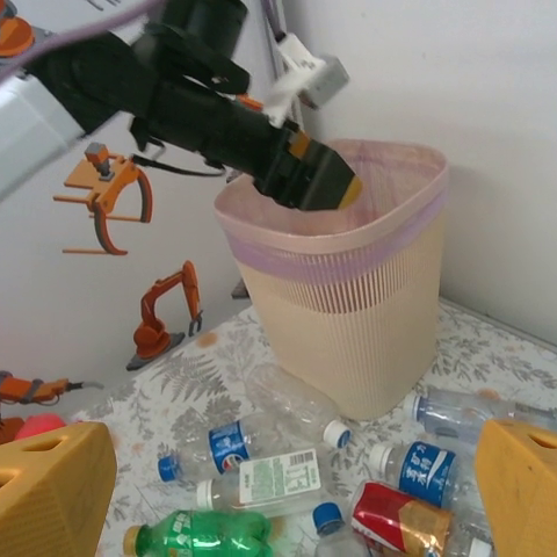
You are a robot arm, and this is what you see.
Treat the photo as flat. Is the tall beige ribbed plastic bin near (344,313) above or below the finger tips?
above
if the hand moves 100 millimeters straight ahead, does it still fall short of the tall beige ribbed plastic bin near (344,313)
yes
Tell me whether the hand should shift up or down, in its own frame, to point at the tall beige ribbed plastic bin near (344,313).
down
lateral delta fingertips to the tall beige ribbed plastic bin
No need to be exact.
56 millimeters to the right
